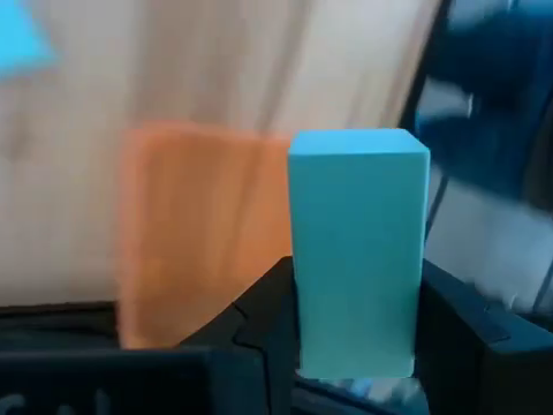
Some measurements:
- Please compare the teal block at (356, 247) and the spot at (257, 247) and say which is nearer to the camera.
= teal block at (356, 247)
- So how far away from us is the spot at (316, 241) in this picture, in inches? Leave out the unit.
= 3.2
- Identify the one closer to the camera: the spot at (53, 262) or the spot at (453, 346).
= spot at (453, 346)
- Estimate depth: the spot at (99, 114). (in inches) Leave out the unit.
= 8.5
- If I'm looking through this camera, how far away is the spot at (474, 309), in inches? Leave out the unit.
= 2.7
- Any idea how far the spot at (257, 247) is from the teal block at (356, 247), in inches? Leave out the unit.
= 9.0
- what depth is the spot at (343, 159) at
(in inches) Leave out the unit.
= 2.9
